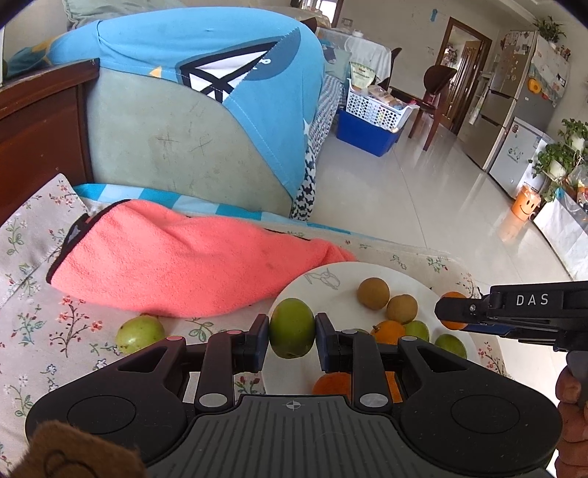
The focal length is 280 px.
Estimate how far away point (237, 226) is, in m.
0.258
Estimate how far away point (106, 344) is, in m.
0.163
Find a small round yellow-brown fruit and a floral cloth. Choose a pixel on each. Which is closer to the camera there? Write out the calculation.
Small round yellow-brown fruit: at (372, 292), depth ~ 23.2 cm
Floral cloth: at (70, 344), depth ~ 15.1 cm
Comparison: 15.1 < 23.2
Closer to the camera: floral cloth
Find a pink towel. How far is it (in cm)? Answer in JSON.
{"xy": [139, 256], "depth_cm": 20.3}
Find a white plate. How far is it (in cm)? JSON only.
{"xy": [327, 289], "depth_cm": 24.1}
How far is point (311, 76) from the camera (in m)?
0.244
